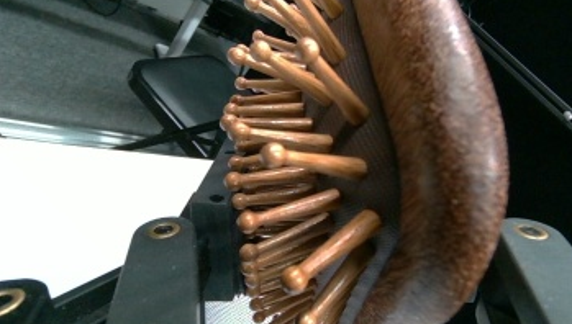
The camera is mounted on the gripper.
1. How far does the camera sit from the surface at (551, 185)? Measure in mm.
985 mm, roughly.
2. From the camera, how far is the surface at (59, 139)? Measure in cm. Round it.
Depth: 115 cm.
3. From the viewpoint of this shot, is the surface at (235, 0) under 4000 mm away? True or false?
True
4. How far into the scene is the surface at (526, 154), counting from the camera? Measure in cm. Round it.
The camera is 103 cm from the surface at (526, 154).
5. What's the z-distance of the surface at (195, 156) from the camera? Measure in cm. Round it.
Close to 87 cm.
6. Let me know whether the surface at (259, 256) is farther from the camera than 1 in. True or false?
True
